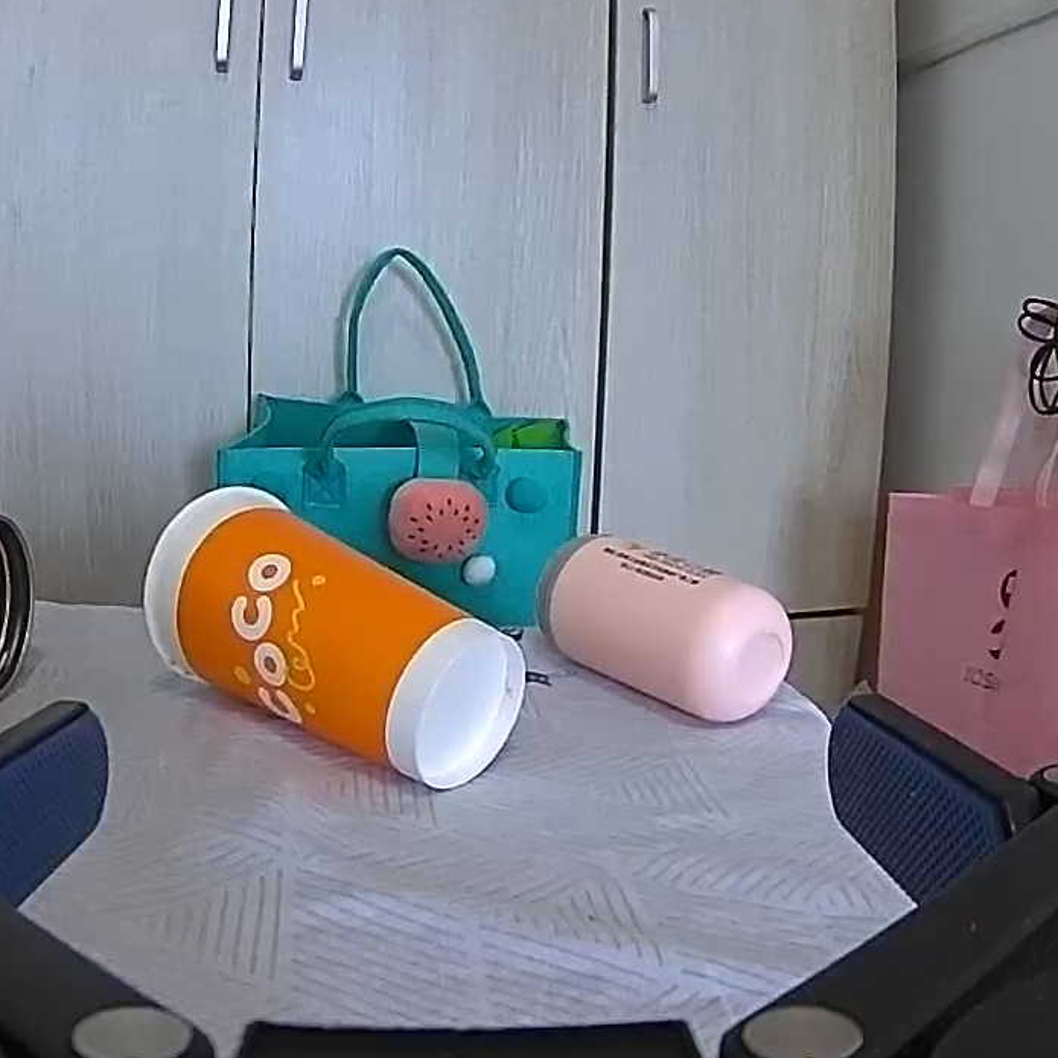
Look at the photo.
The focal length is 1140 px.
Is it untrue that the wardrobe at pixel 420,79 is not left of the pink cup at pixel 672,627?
yes
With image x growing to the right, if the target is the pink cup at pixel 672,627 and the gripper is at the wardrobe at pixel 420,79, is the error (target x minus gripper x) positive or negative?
positive
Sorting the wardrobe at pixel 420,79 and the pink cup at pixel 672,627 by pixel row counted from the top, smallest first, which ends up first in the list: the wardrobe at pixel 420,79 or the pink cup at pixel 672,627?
the wardrobe
